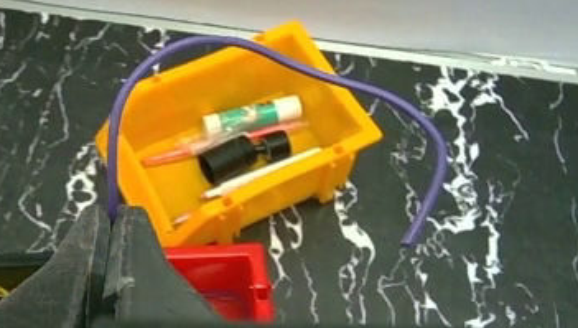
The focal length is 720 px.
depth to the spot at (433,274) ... 56.3 centimetres
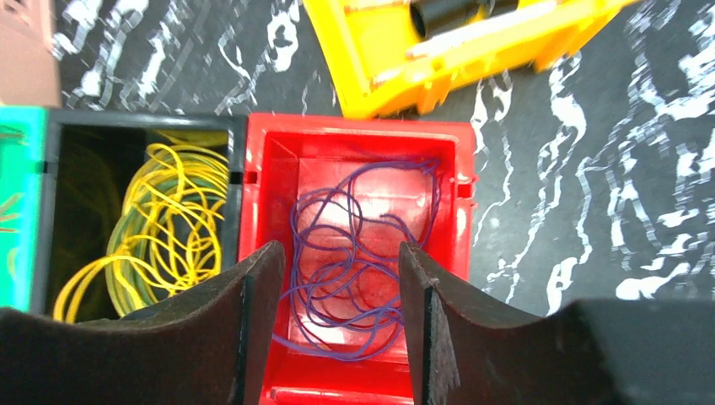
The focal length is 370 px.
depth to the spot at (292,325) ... 26.6 centimetres
